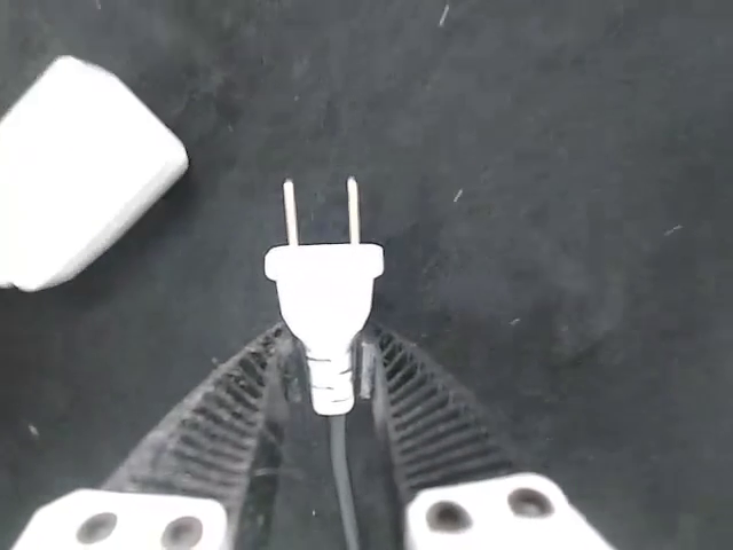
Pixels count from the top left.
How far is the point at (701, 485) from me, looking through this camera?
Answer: The point at (701, 485) sits about 5.8 inches away.
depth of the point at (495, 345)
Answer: It's 5.6 inches away.
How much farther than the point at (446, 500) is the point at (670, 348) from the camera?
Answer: The gap is 2.6 inches.
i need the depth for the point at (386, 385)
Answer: About 4.1 inches from the camera.
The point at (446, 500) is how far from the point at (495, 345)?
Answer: Looks like 2.9 inches.
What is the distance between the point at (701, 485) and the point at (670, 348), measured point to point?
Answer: Around 1.7 inches, point to point.
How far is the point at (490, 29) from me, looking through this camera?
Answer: 5.2 inches or so.
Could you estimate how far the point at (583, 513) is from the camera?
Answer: Estimated at 5.8 inches.
